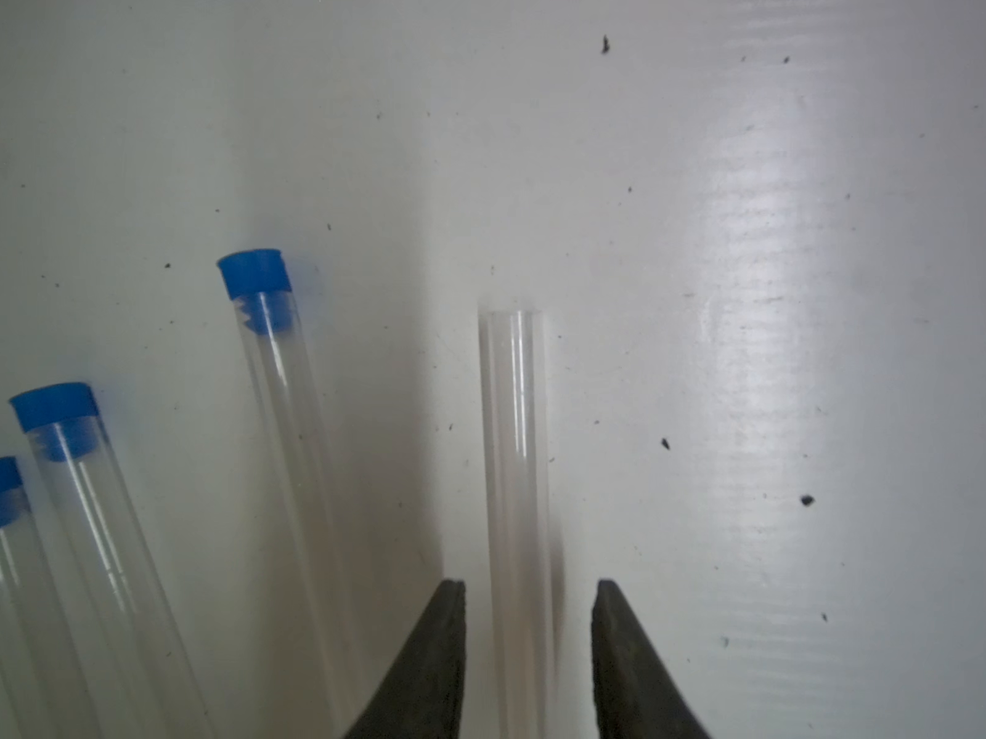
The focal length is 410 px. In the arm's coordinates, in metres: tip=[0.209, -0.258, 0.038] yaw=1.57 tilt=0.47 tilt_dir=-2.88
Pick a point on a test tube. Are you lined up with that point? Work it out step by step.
Test tube: at (59, 419)
Spot straight below the gripper: (541, 551)
Offset right in the picture ≈ -0.147 m
Offset up in the picture ≈ 0.036 m
Picture right, in the arm's axes = (cos(yaw), sin(yaw)) = (cos(1.57), sin(1.57)) = (0.001, 1.000)
Picture up, in the arm's axes = (-sin(yaw), cos(yaw)) = (-1.000, 0.001)
Move = offset right × picture right + offset up × picture up = -0.147 × (0.001, 1.000) + 0.036 × (-1.000, 0.001) = (-0.036, -0.147) m
New position = tip + move = (0.209, -0.258) + (-0.036, -0.147) = (0.173, -0.405) m
Length of the move = √((-0.036)² + (-0.147)²) = 0.151 m
Lined up (within 0.02 m)? 0.151 ≥ 0.02, so no
